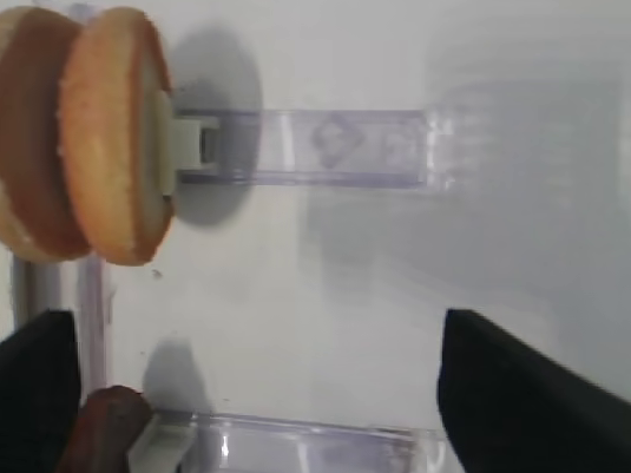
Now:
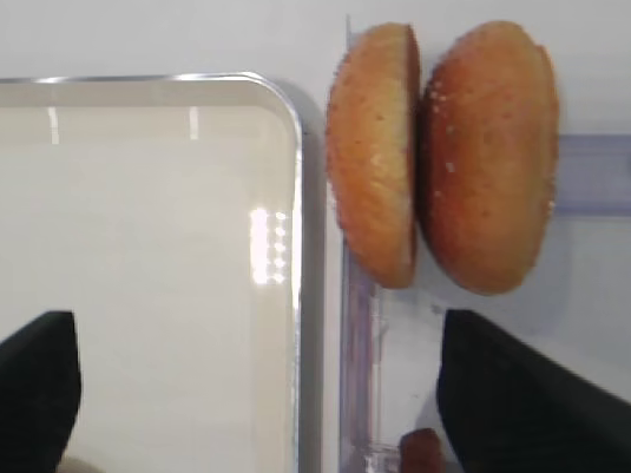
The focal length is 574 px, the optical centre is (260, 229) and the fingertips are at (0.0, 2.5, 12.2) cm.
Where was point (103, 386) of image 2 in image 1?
out of view
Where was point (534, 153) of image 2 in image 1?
[112, 141]
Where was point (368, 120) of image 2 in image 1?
out of view
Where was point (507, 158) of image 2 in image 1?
[88, 145]
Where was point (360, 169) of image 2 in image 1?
out of view
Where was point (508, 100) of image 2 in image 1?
[86, 90]
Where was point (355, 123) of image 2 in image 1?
out of view
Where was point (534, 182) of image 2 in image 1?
[114, 167]
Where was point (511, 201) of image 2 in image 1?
[97, 183]
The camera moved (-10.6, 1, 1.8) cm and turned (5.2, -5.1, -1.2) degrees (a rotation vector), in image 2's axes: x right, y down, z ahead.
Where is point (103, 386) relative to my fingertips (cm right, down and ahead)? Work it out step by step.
In image 1: out of view, so can't triangulate
Depth by eye ≈ 30.7 cm
Right of the camera = (x - centre x) · depth / focal length = (103 - 260) · 30.7 / 574 = -8.4 cm
Down from the camera = (y - centre y) · depth / focal length = (386 - 229) · 30.7 / 574 = 8.4 cm
Offset = (right, down, depth) - fingertips = (-8.4, 8.4, 30.7) - (0.0, 2.5, 12.2) = (-8.4, 5.9, 18.5) cm
Between the fingers? no
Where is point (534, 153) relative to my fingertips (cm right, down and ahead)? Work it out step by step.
In image 1: (112, 141)
Lens distortion: small
With the camera's turn undone = (112, 141) rotated by (-5.2, 5.1, 1.2) degrees = (168, 192)
Shift in x = 168 - 534 = -366 px
Pixels from centre = 168 - 260 = -92 px
Depth = (focal length · move right - pixels from centre · move ahead) / shift = (574 · (-10.6) - (-92) · 1.8) / (-366) = (-6084.4 - (-165.6)) / (-366) = -5918.8 / (-366) = 16.2 cm
Right of the camera = (x - centre x) · depth / focal length = (534 - 260) · 16.2 / 574 = 7.7 cm
Down from the camera = (y - centre y) · depth / focal length = (153 - 229) · 16.2 / 574 = -2.1 cm
Offset = (right, down, depth) - fingertips = (7.7, -2.1, 16.2) - (0.0, 2.5, 12.2) = (7.7, -4.6, 4.0) cm
Between the fingers? no
